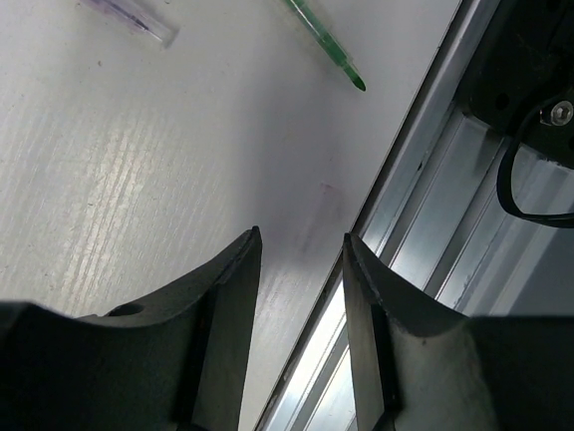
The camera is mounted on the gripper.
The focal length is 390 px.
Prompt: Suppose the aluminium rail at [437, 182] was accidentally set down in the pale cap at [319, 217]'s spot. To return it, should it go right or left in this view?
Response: right

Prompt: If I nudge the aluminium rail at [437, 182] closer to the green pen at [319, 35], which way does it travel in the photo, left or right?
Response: left

